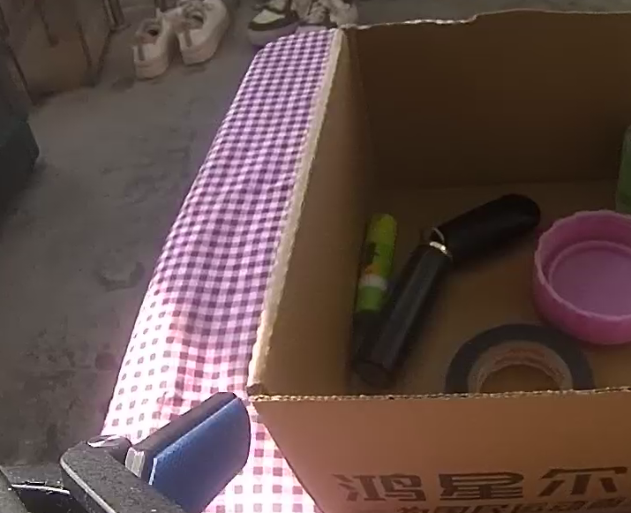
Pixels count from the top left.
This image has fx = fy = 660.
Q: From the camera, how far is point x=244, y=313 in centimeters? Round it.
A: 35 cm
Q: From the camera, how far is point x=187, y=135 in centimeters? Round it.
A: 130 cm
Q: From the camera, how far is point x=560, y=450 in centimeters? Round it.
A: 19 cm
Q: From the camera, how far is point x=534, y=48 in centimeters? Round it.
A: 31 cm
